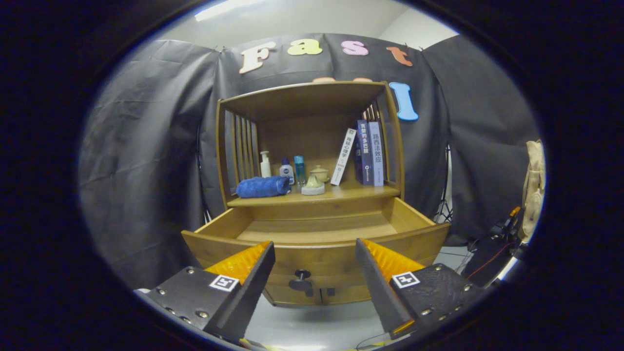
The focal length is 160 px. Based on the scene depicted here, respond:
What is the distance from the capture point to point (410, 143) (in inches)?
30.65

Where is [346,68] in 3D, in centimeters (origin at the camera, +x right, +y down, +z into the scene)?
(19.1, -78.3, 70.7)

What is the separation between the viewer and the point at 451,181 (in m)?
0.852

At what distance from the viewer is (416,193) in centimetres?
83.4

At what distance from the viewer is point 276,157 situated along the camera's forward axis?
77.7 centimetres

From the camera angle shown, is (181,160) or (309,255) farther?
(181,160)

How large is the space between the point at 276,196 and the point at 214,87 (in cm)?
96.2

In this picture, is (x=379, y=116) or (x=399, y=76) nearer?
(x=379, y=116)

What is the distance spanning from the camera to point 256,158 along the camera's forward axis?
0.733 meters

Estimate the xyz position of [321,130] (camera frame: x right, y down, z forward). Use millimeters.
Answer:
(34, -289, 749)

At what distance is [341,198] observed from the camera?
42.6 cm

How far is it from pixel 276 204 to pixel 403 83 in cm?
107.1

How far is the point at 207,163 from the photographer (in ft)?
2.469

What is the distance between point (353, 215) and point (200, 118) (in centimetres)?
104.8

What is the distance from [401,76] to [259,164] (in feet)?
3.564

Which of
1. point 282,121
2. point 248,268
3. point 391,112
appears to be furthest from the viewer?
point 282,121

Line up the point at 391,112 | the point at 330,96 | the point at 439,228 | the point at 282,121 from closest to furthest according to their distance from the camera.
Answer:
the point at 439,228 → the point at 391,112 → the point at 330,96 → the point at 282,121

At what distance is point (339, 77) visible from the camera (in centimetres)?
72.2

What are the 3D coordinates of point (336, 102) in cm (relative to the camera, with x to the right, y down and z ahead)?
(8.3, -35.9, 55.4)

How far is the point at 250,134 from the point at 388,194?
628 millimetres

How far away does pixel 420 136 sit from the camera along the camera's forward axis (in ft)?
2.486

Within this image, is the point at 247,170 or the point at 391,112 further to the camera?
the point at 247,170

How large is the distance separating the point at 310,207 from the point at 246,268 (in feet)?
1.535
